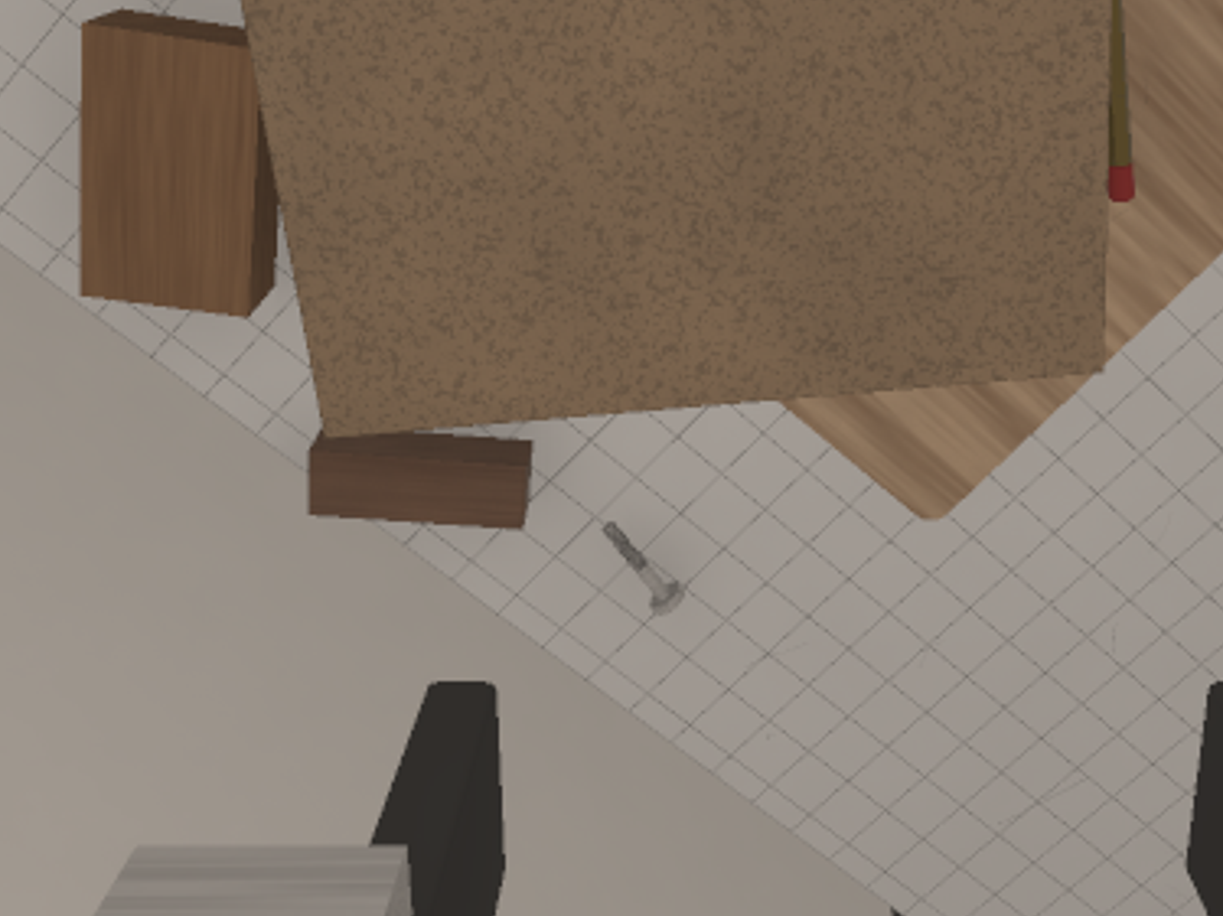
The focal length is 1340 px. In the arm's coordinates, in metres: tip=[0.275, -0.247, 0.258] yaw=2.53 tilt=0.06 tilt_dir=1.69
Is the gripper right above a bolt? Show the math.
Bolt: pixel (660, 591)
Spot straight below the gripper: (724, 83)
Gap right in the image ~ -0.021 m
Gap up in the image ~ -0.217 m
Image right, in the arm's axes = (cos(yaw), sin(yaw)) = (cos(2.53), sin(2.53)) = (-0.819, 0.574)
Image up, in the arm's axes = (-sin(yaw), cos(yaw)) = (-0.574, -0.819)
Move = gap right * image right + gap up * image up = -0.021 * (-0.819, 0.574) + (-0.217) * (-0.574, -0.819) = (0.142, 0.166) m
Target = tip + move = (0.275, -0.247) + (0.142, 0.166) = (0.417, -0.081) m
Length of the move = sqrt(0.142**2 + 0.166**2) = 0.218 m
Lined up (within 0.02 m)? 0.218 >= 0.02, so no
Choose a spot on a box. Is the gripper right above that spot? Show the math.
Box: pixel (683, 63)
Spot straight below the gripper: (724, 83)
Gap right in the image ~ -0.011 m
Gap up in the image ~ 0.006 m
Image right, in the arm's axes = (cos(yaw), sin(yaw)) = (cos(2.53), sin(2.53)) = (-0.819, 0.574)
Image up, in the arm's axes = (-sin(yaw), cos(yaw)) = (-0.574, -0.819)
Move = gap right * image right + gap up * image up = -0.011 * (-0.819, 0.574) + 0.006 * (-0.574, -0.819) = (0.006, -0.011) m
Target = tip + move = (0.275, -0.247) + (0.006, -0.011) = (0.281, -0.258) m
Length of the move = sqrt(0.006**2 + (-0.011)**2) = 0.013 m
Lined up (within 0.02 m)? 0.013 < 0.02, so yes
